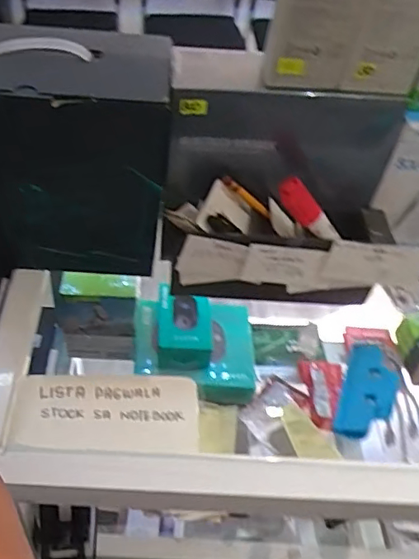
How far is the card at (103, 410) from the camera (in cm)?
49.9
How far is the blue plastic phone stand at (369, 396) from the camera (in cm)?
49.5
